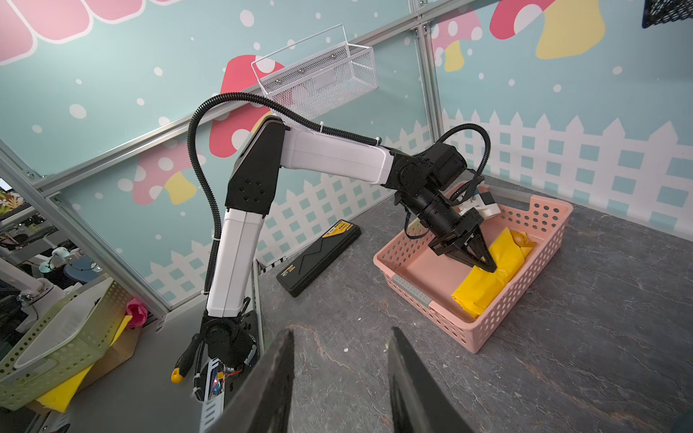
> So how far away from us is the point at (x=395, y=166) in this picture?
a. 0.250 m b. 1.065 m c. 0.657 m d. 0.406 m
d.
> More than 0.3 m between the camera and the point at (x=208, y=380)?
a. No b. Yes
b.
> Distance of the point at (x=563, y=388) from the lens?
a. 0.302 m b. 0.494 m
a.
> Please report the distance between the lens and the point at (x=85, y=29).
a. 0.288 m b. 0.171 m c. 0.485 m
c.
